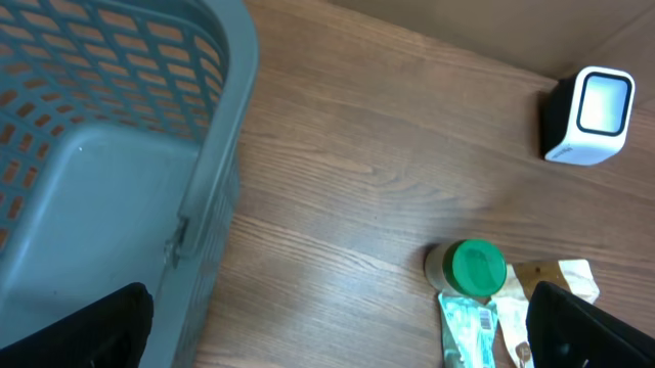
Q: does the camera sit more than 0.7 m from pixel (19, 178)
Return a boolean.
A: False
Q: Please determine how far apart pixel (19, 178) and pixel (114, 138) are.
A: 0.103 m
Q: Say the depth of pixel (106, 37).
A: 0.252 m
Q: How far into the scene is pixel (339, 352), counting from the camera?
A: 0.416 m
Q: what's the real distance pixel (286, 107) to pixel (339, 352)
A: 0.342 m
Q: whats closer to the camera pixel (286, 107) or pixel (114, 138)
A: Pixel (114, 138)
